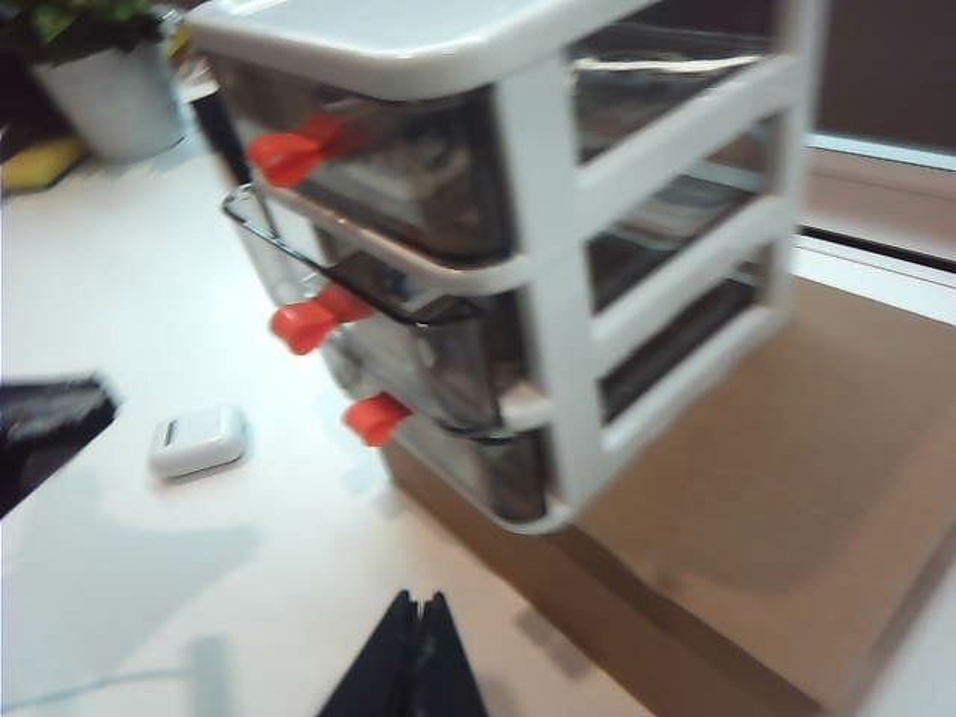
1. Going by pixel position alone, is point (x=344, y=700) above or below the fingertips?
Below
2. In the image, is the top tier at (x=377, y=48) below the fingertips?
No
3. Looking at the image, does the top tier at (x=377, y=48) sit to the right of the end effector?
No
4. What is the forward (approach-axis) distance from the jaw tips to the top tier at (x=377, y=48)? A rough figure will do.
4 in
